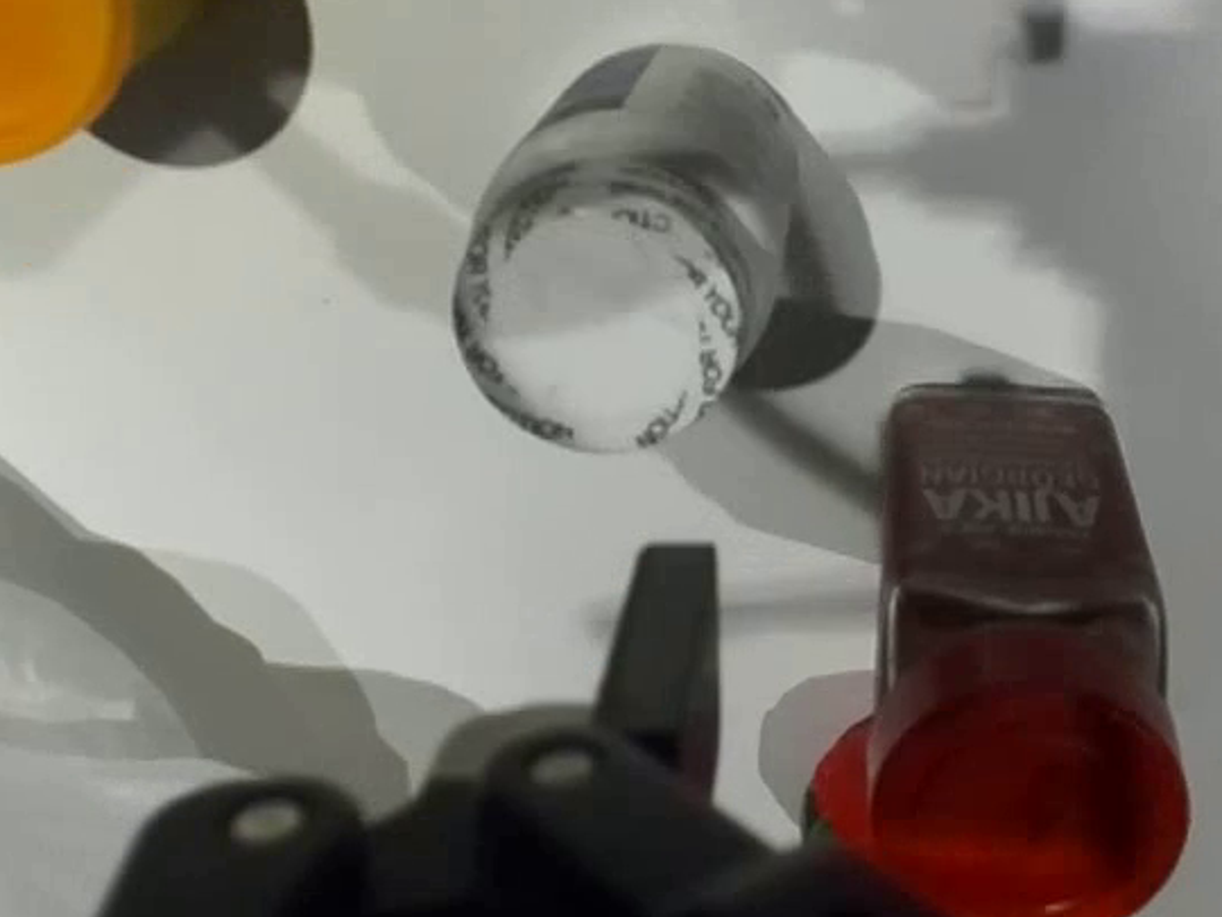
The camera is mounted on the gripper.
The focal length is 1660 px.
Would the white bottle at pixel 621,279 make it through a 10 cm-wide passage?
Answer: yep
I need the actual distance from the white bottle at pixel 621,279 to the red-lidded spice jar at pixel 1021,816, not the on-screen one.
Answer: 9.1 cm
